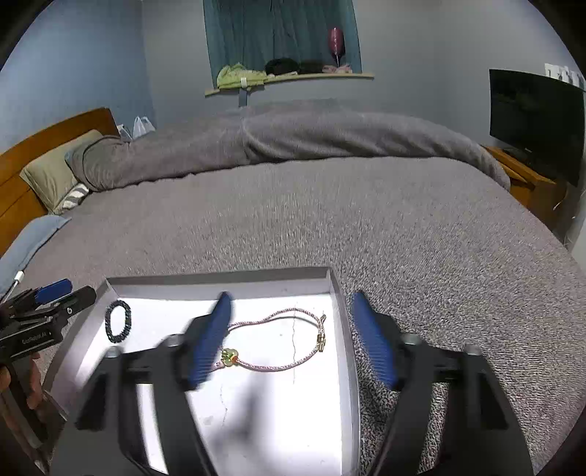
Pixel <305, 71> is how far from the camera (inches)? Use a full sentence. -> The estimated depth of pixel <305, 71> from the camera is 70.3 in.
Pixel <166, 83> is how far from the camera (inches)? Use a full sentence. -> The estimated depth of pixel <166, 83> from the camera is 66.0 in.
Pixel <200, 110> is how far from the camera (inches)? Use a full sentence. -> The estimated depth of pixel <200, 110> from the camera is 74.6 in.
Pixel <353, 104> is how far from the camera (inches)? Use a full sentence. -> The estimated depth of pixel <353, 104> from the camera is 37.7 in.
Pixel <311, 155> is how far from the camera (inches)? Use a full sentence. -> The estimated depth of pixel <311, 155> from the camera is 22.3 in.
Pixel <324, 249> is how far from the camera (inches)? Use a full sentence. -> The estimated depth of pixel <324, 249> from the camera is 10.6 in.
